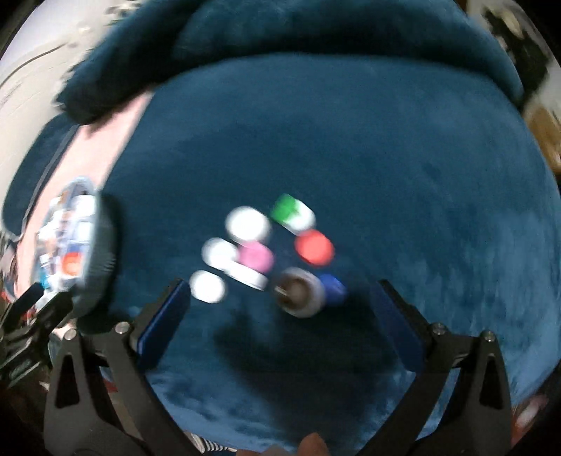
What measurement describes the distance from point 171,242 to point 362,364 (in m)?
0.233

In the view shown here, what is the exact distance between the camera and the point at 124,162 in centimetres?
27.9

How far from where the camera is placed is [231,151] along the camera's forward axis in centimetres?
26.1

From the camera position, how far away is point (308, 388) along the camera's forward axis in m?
0.155

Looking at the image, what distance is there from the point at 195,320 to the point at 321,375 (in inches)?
5.10

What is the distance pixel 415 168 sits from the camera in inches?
10.16

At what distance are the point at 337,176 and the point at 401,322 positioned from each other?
0.205 meters

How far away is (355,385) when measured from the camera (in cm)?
15.3

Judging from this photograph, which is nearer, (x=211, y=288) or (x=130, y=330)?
(x=130, y=330)

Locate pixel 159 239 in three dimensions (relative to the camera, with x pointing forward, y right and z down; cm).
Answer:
(22.3, -14.1, 0.7)

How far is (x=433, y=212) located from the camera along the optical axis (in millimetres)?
231

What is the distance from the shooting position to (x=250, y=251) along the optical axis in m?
0.204

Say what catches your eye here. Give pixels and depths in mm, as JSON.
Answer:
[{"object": "caps", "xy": [251, 255], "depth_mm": 202}]

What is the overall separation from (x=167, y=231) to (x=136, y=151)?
0.183 metres

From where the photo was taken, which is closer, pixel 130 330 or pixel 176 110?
pixel 130 330

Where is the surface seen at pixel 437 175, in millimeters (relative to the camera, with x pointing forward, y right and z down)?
(256, 239, -86)

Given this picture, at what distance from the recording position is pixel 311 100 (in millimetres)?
279

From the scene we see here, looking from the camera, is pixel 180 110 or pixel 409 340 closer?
pixel 409 340
